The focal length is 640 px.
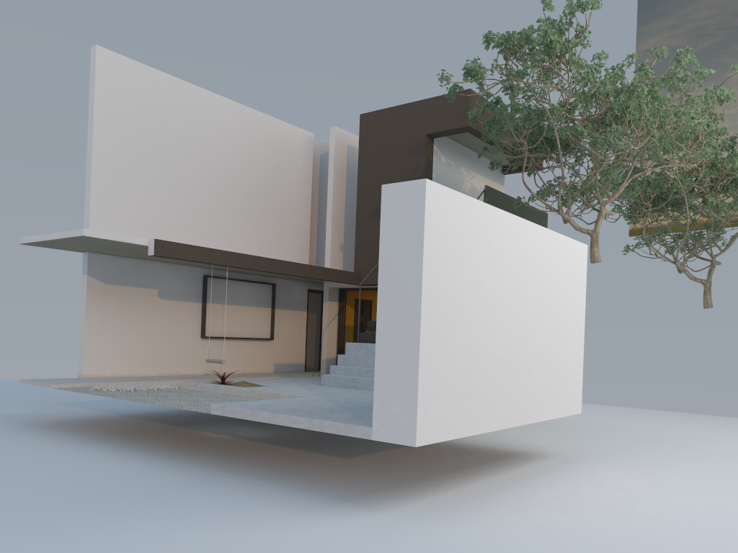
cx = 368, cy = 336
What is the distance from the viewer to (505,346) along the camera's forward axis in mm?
6931

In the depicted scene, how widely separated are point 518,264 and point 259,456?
159 inches

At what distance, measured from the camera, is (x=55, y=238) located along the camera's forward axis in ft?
31.5

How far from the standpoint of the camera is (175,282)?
1248cm

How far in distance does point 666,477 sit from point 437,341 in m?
4.06

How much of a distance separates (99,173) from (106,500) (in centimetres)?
728

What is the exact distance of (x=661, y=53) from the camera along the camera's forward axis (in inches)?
385

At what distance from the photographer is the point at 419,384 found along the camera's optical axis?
560cm

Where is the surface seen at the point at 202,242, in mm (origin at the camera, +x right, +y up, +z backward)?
(-3397, 1922, -12956)

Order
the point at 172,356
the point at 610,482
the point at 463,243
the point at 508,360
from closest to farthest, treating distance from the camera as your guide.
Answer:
the point at 463,243 < the point at 508,360 < the point at 610,482 < the point at 172,356

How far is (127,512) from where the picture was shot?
18.0 feet

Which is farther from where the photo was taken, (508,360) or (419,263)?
(508,360)

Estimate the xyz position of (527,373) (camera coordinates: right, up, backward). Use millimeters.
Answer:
(1841, -428, -7404)

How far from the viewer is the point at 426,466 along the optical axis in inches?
312

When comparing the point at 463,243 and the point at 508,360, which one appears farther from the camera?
the point at 508,360

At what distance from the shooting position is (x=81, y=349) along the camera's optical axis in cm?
1110

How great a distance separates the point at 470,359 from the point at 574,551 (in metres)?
2.09

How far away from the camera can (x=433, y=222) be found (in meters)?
5.69

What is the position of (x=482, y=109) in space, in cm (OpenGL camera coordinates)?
(201, 402, -1127)

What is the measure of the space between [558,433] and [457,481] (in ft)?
15.8

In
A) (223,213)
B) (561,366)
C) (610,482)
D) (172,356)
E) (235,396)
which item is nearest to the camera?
(610,482)

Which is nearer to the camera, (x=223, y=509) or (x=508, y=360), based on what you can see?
(x=223, y=509)

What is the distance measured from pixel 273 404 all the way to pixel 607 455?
5039 mm
